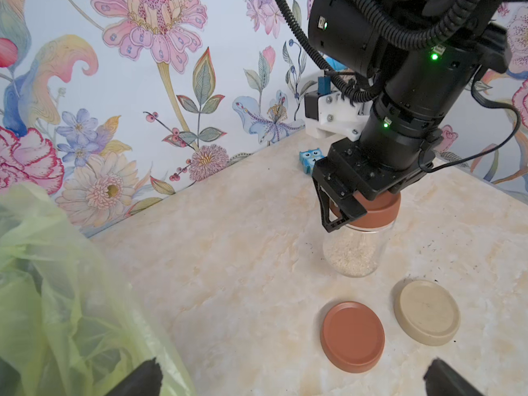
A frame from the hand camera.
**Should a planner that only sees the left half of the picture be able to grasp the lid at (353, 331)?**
No

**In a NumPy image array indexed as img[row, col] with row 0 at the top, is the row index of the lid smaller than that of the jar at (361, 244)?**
No

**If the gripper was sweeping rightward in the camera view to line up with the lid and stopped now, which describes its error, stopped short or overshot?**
Stopped short

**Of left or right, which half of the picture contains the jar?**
Right

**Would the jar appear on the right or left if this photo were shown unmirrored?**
Right

